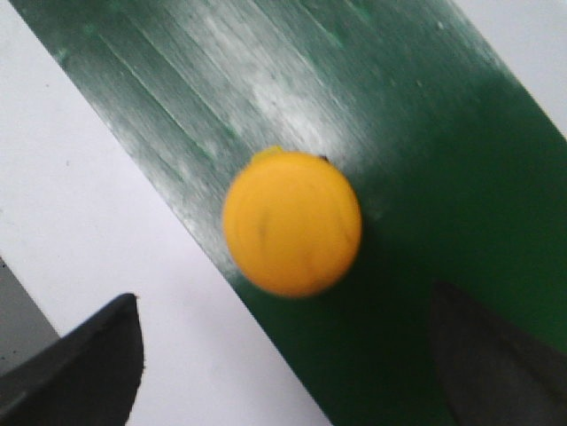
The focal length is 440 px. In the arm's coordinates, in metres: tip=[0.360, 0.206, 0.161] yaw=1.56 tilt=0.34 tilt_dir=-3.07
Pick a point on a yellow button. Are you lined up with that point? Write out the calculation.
Yellow button: pixel (292, 221)
Going straight down, the gripper lands at: (295, 271)
Gap right in the picture ≈ 0.001 m
Gap up in the picture ≈ 0.028 m
Picture right, in the arm's axes = (cos(yaw), sin(yaw)) = (cos(1.56), sin(1.56)) = (0.011, 1.000)
Picture up, in the arm's axes = (-sin(yaw), cos(yaw)) = (-1.000, 0.011)
Move = gap right × picture right + gap up × picture up = 0.001 × (0.011, 1.000) + 0.028 × (-1.000, 0.011) = (-0.028, 0.001) m
Target = tip + move = (0.360, 0.206) + (-0.028, 0.001) = (0.332, 0.207) m
Distance to move = √((-0.028)² + 0.001²) = 0.028 m
Lined up (within 0.02 m)? 0.028 ≥ 0.02, so no
